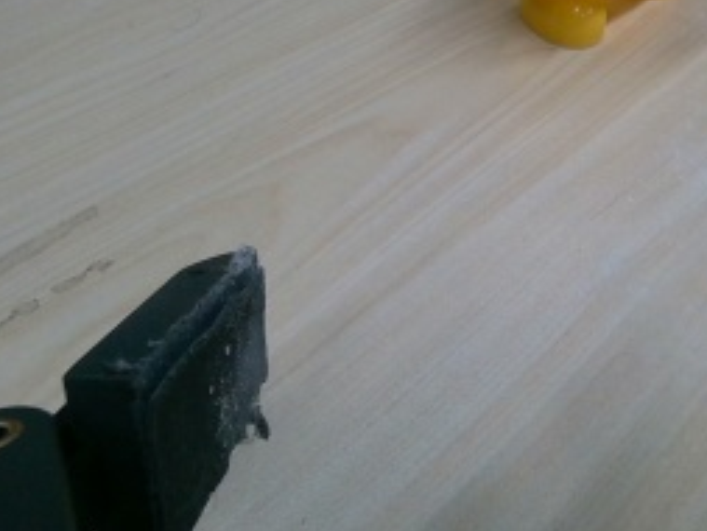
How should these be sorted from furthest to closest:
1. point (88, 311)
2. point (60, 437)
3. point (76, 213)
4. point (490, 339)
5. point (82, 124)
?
1. point (82, 124)
2. point (76, 213)
3. point (88, 311)
4. point (490, 339)
5. point (60, 437)

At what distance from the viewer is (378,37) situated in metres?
0.278

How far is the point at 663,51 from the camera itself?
9.64 inches

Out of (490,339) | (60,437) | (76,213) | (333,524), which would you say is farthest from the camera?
(76,213)

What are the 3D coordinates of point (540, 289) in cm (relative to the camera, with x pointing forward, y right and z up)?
(18.3, 5.8, -0.7)

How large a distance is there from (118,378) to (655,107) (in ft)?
0.741

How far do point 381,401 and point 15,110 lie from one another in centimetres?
21.3

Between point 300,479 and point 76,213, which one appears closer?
point 300,479

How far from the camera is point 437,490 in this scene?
15.3 cm

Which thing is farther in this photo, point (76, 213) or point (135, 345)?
point (76, 213)

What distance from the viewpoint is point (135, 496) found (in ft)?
0.227

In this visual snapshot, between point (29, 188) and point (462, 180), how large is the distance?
6.41 inches

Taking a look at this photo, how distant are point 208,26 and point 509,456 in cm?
24.7

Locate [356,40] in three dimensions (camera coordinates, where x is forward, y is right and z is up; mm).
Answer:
(279, 2, 104)

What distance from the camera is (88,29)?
1.034 feet

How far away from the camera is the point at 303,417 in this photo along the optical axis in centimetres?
17.2

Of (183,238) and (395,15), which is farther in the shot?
(395,15)

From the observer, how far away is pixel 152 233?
0.733 ft

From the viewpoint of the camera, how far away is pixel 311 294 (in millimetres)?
196

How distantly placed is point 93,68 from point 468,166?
183 millimetres

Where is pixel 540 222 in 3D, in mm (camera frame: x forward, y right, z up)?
(199, 64, 15)

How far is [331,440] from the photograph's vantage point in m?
0.166
